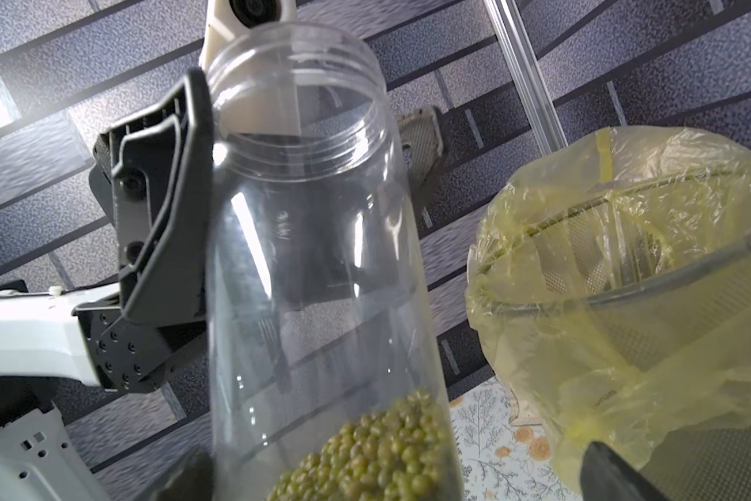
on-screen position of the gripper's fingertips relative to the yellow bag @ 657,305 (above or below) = below
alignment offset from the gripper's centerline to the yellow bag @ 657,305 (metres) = right by 0.149, then down by 0.039
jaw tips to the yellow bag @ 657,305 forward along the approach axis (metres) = 0.121
